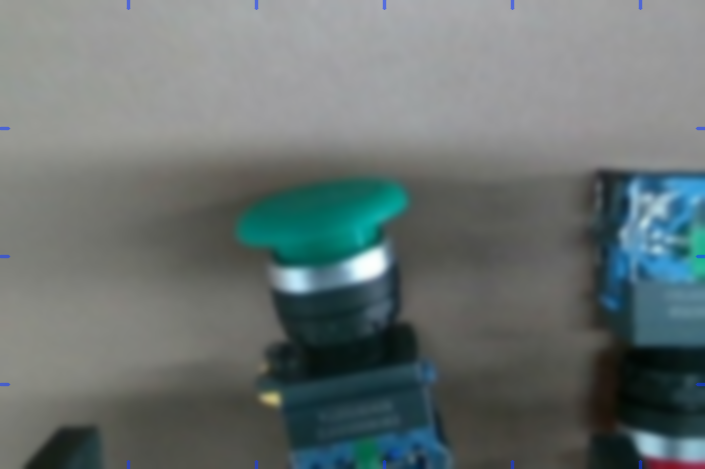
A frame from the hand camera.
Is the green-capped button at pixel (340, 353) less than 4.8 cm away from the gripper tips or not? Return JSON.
{"value": true}
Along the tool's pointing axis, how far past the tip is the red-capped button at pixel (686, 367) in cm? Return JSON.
{"value_cm": 3.1}
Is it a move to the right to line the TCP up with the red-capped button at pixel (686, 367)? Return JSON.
{"value": true}
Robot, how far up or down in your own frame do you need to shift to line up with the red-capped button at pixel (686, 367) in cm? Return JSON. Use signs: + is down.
{"down_cm": -0.6}
